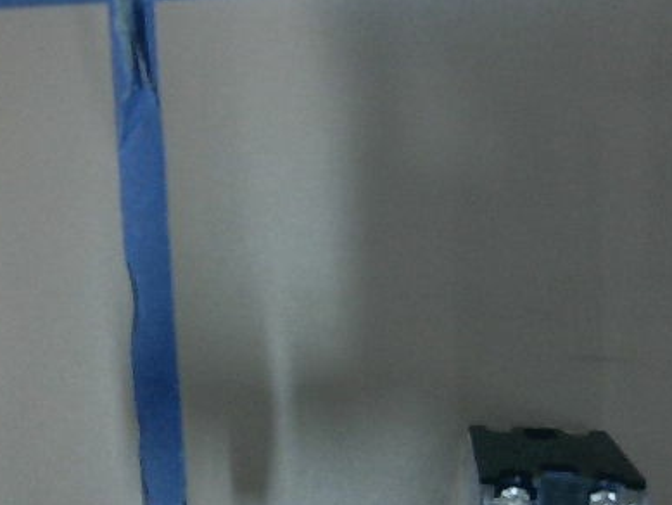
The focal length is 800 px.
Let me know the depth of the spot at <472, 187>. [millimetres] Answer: 170
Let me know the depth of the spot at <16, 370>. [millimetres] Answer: 183
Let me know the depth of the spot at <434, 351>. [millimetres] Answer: 173
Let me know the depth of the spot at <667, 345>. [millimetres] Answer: 167
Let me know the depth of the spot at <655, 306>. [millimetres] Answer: 167
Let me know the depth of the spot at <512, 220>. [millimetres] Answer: 169
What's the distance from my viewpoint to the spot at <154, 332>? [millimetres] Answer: 179
